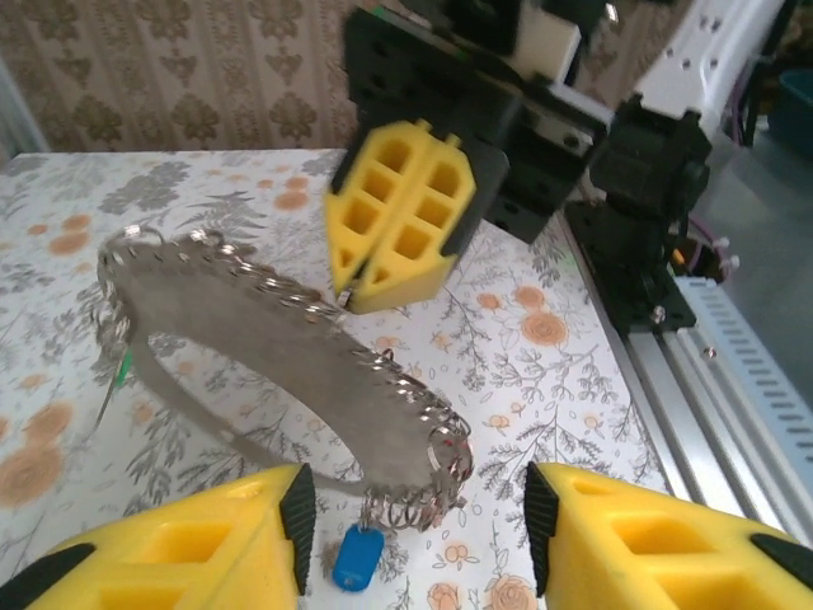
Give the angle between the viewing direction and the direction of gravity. roughly 47°
